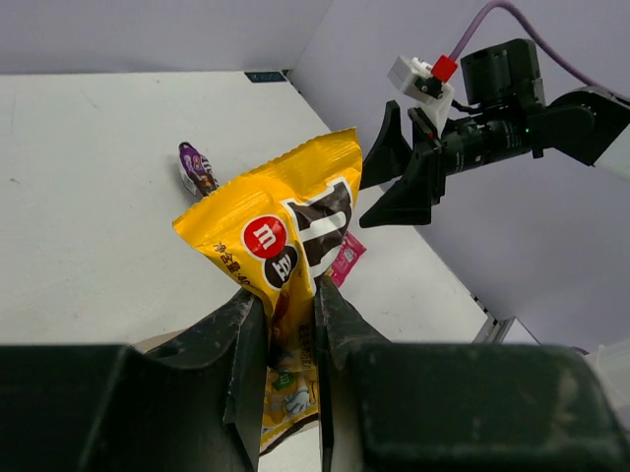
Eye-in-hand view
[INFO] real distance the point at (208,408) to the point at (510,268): 82.0 centimeters.
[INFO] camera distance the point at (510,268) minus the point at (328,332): 67.9 centimeters.
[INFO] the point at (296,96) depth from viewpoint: 86.0 centimeters.
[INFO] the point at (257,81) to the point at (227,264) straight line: 78.8 centimeters.
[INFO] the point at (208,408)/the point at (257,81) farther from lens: The point at (257,81).
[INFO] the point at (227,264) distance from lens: 10.7 centimeters.
